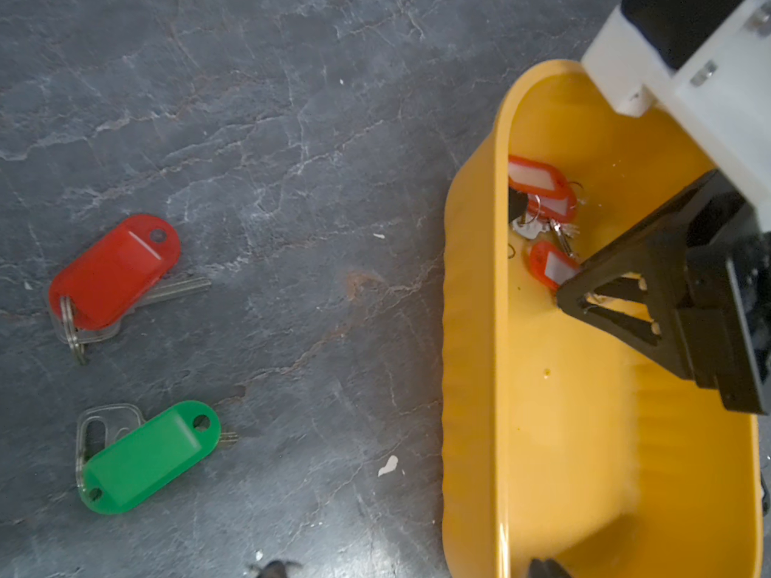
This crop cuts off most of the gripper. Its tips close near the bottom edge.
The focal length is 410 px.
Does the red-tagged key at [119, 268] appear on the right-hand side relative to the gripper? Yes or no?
no
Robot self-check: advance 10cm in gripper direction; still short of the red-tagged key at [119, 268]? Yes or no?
no
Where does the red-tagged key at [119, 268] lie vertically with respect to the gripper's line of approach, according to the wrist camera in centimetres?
Go 4.4cm up.
